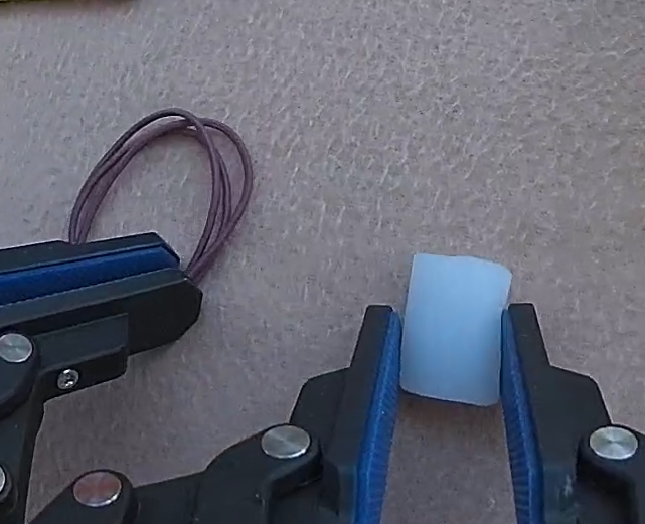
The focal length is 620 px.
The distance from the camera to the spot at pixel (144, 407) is 14.2 centimeters.
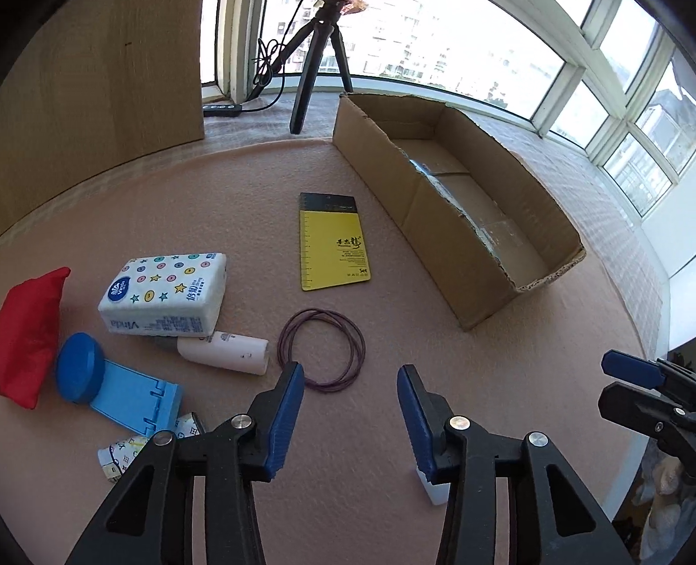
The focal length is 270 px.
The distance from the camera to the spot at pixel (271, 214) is 23.5 centimeters.
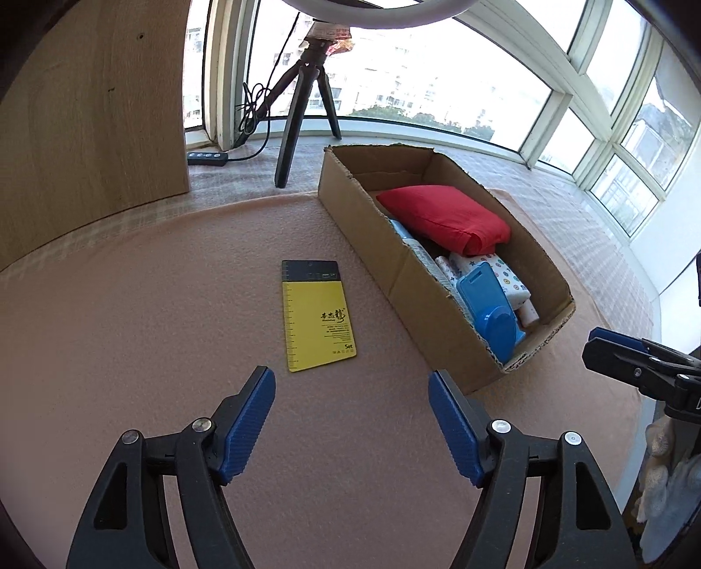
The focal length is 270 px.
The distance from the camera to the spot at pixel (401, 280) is 21.7 centimeters.
